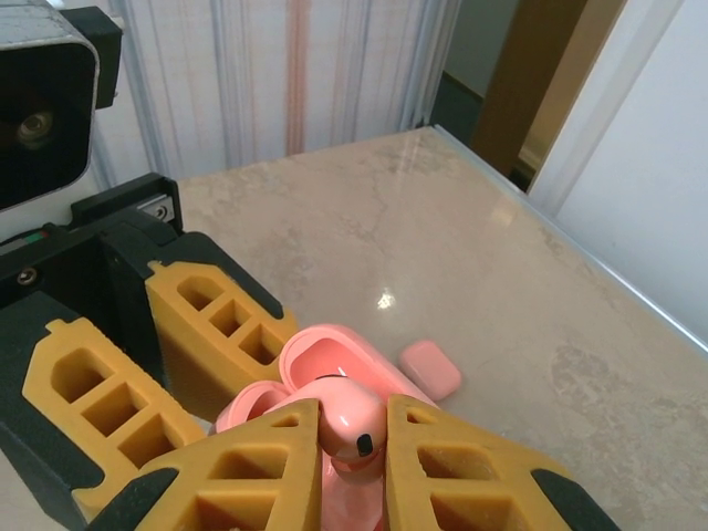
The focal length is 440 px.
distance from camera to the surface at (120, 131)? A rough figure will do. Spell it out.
fifty-nine centimetres
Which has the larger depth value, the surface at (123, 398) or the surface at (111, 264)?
the surface at (111, 264)
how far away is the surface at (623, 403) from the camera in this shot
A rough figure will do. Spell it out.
forty-four centimetres
